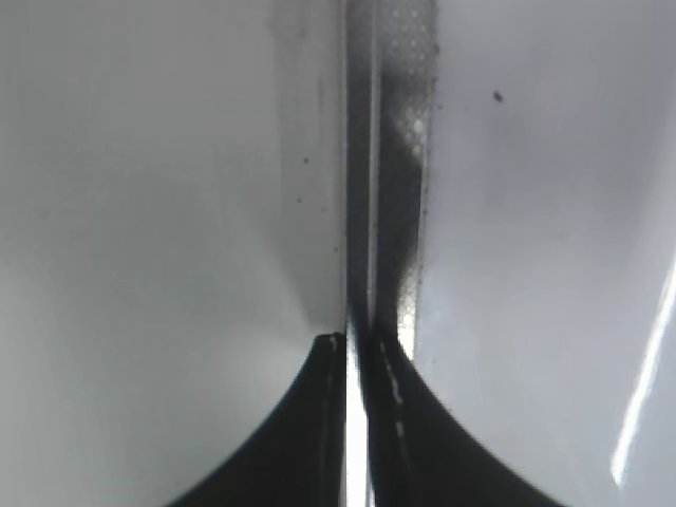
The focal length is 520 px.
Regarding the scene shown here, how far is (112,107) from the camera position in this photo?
9.9 centimetres

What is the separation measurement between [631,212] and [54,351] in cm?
13.1

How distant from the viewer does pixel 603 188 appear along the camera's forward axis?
0.354 feet

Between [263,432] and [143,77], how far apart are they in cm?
6.7

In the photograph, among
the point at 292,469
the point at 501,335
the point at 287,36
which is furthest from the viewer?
the point at 501,335

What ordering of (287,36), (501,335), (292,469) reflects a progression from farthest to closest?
1. (501,335)
2. (287,36)
3. (292,469)

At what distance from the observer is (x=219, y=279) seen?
115mm

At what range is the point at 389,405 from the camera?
86 mm

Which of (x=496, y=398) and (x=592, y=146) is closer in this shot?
(x=592, y=146)

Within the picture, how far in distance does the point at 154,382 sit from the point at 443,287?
0.072 m

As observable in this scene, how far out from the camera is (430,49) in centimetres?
9.7

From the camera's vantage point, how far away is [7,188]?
0.105 meters

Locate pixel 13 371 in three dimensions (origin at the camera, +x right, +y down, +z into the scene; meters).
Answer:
(-0.076, 0.031, 0.122)

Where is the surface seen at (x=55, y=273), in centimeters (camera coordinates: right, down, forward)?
(-6.1, 0.8, 11.2)

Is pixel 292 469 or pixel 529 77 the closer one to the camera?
pixel 292 469

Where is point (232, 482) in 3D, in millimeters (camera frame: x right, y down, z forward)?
(-13, 31, 66)

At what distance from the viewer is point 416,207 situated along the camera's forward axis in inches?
4.28

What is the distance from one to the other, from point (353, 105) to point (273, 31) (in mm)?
20

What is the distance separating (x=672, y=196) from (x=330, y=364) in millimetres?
79

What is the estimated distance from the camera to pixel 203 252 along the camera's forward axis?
112mm

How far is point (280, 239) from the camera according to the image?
0.364ft

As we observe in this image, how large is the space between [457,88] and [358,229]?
34 millimetres

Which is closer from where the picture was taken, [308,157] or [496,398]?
[308,157]
